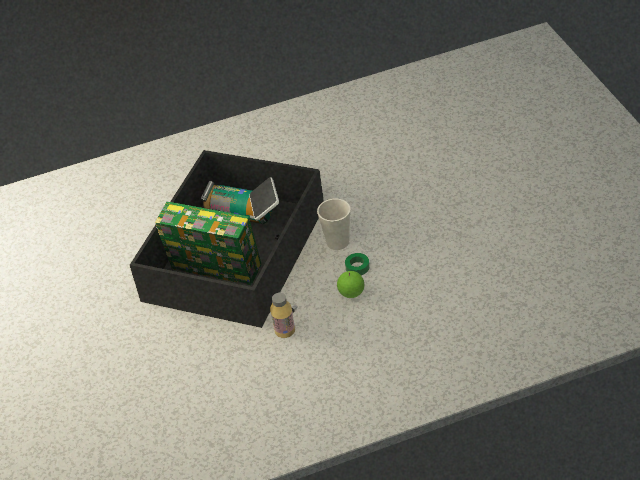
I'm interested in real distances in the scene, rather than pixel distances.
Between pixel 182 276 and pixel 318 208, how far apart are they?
35.6cm

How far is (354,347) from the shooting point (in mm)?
2602

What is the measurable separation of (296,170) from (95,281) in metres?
0.53

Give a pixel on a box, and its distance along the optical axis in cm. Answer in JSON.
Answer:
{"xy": [209, 242], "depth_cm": 268.5}

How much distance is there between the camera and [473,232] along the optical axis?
2.81 m

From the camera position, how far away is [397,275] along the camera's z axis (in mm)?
2741

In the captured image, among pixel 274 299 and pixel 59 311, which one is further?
pixel 59 311

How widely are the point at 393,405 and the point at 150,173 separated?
97.6cm

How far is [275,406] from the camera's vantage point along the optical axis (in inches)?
98.82

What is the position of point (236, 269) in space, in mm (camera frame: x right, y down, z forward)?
(-187, 66, 2731)

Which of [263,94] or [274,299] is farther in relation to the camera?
[263,94]

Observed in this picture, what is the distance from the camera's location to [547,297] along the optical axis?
8.687 ft

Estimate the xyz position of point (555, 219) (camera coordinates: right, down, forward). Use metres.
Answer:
(0.544, -0.047, 2.817)

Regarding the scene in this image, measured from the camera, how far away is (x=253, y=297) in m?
2.60

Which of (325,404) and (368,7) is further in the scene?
(368,7)

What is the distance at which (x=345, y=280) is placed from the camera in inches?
105.18

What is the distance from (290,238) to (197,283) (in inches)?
9.59

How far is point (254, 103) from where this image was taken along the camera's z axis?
4.58 meters
